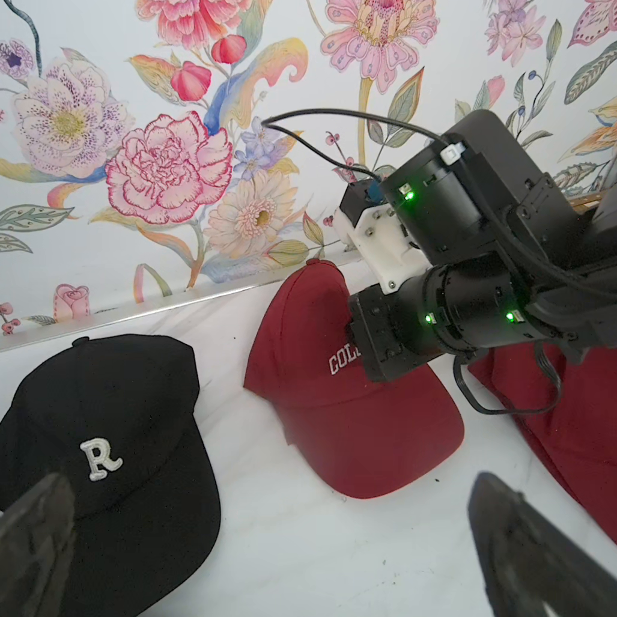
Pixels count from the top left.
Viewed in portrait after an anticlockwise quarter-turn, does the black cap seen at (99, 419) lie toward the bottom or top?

bottom

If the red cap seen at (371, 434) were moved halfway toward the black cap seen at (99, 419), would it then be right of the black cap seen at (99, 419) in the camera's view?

yes

